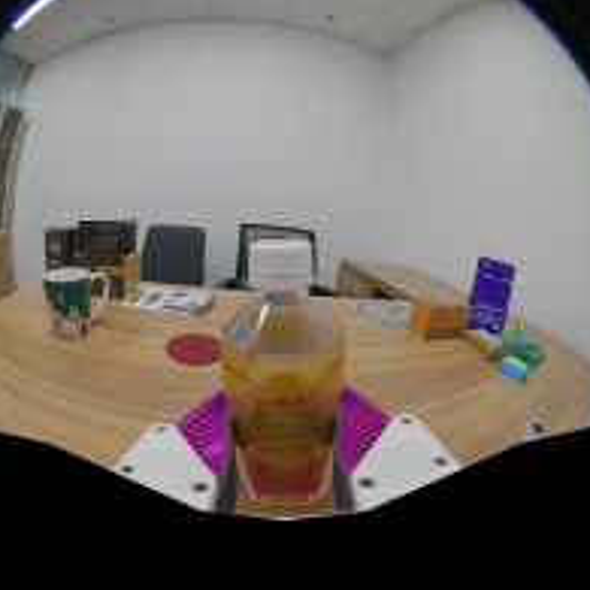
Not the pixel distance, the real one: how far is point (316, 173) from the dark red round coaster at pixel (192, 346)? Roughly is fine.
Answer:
around 1.58 m
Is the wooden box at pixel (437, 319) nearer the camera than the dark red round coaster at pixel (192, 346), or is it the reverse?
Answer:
the dark red round coaster
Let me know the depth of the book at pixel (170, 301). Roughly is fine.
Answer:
around 0.52 m
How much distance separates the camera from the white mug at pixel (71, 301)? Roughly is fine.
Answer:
around 0.27 m
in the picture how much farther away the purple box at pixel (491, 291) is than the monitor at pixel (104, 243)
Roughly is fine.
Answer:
around 0.09 m
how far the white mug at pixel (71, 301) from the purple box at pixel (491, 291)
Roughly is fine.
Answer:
around 0.84 m
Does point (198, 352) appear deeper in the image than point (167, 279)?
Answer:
no
